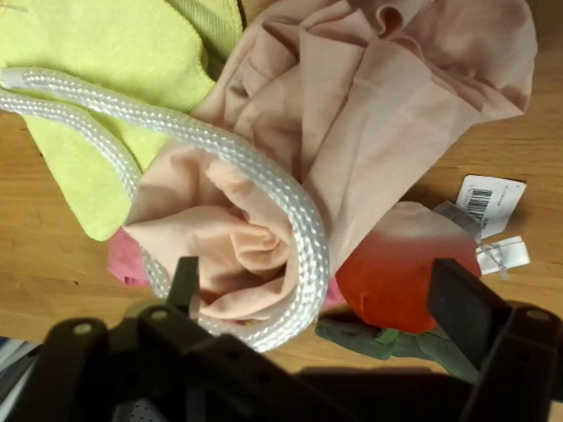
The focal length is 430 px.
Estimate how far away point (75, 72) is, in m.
0.267
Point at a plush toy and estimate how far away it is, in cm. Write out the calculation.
Position in the image: (403, 264)
Endpoints: (365, 321), (453, 223)
Apparent size = √((453 - 365)² + (321 - 223)²) = 132 px
Physical size ≈ 7.8 cm
Depth = focal length × physical size / apparent size = 430 × 7.8 / 132 = 25.4 cm
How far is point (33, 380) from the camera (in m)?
0.090
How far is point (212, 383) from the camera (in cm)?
8.7
